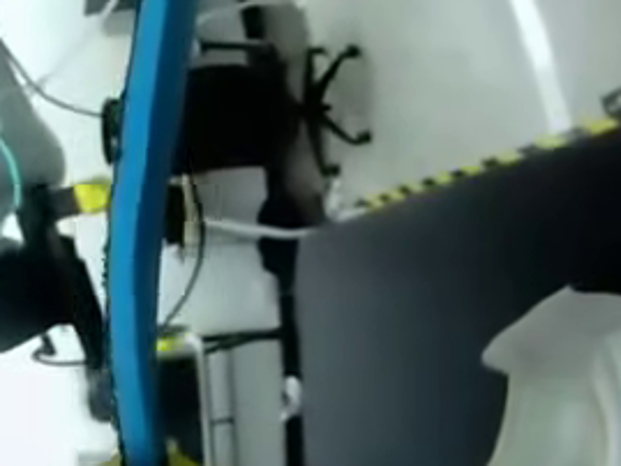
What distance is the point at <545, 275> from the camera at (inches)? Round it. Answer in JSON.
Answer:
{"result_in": 12}
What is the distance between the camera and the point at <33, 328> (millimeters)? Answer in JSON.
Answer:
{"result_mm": 300}
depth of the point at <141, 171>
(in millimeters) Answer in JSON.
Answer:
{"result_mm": 84}
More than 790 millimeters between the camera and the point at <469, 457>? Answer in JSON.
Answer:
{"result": false}
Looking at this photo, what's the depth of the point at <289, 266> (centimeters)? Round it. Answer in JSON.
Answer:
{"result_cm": 288}
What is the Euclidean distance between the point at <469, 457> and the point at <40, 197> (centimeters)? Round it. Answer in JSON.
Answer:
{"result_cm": 39}
